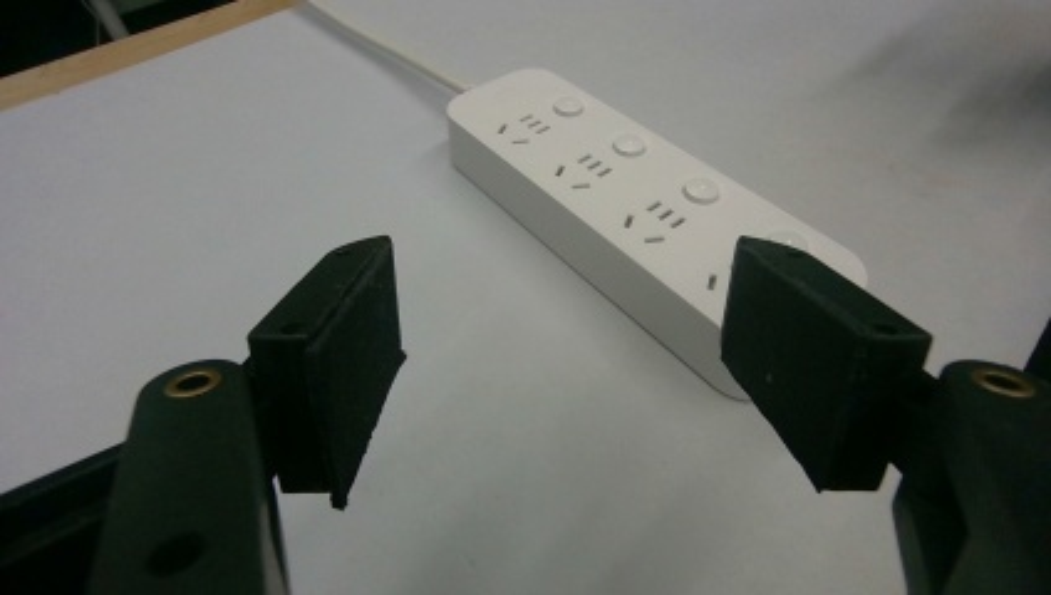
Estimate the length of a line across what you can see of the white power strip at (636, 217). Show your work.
Actual size ≈ 7.4 cm
Edges: (585, 279), (688, 157)
Apparent size = √((688 − 585)² + (279 − 157)²) = 160 px
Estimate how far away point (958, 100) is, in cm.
32.3
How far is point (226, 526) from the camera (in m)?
0.050
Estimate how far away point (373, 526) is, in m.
0.176
